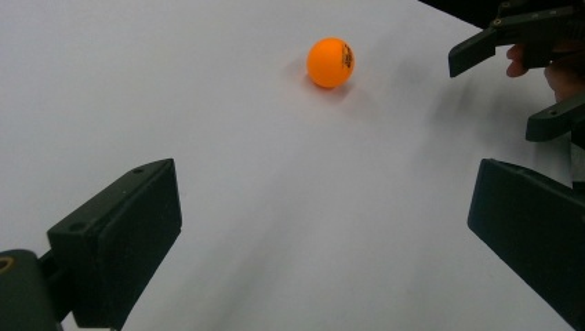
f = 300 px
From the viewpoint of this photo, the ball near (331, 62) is 237 mm away.
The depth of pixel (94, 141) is 192 mm.
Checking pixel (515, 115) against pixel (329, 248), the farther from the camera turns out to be pixel (515, 115).
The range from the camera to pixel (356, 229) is 191 mm.
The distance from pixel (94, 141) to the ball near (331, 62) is 179 mm.
